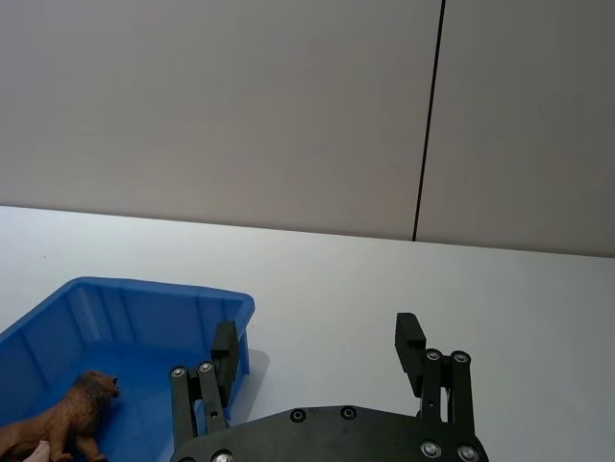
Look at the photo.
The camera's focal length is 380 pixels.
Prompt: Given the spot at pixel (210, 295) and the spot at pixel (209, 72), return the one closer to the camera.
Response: the spot at pixel (210, 295)

